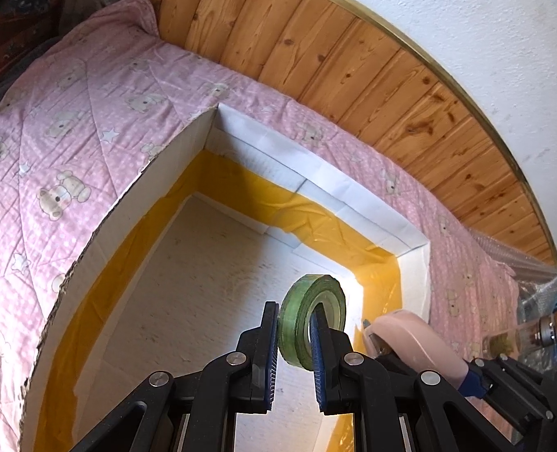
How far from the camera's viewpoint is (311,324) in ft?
0.333

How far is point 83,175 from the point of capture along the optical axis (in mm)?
215

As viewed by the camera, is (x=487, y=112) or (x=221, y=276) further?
(x=487, y=112)

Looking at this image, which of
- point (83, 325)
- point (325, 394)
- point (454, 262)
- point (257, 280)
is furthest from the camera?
point (454, 262)

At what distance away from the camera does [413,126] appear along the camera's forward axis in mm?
419

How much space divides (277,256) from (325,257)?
0.053 m

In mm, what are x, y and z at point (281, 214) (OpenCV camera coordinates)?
(3, -11, 241)

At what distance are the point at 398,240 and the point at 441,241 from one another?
326 mm

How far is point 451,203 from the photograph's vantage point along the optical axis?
520 millimetres

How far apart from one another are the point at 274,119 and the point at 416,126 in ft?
0.911

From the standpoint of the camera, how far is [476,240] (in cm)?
55.3

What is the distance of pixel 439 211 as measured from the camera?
19.62 inches

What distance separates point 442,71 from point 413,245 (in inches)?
13.68

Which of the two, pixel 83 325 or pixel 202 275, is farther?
pixel 202 275

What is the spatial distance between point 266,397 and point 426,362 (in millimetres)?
78

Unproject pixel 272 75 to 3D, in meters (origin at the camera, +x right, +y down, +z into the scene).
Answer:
(-0.015, -0.291, 0.427)

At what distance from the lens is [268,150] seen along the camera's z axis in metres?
0.188

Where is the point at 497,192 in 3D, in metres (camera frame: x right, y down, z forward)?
(0.523, -0.094, 0.437)

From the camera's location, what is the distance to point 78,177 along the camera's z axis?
0.694 feet

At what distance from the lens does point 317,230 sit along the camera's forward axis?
0.798ft

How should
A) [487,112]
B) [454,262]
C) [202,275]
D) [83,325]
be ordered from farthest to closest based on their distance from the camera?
[454,262] → [487,112] → [202,275] → [83,325]

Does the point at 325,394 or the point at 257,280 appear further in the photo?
the point at 257,280

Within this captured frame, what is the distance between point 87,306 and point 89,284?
17mm
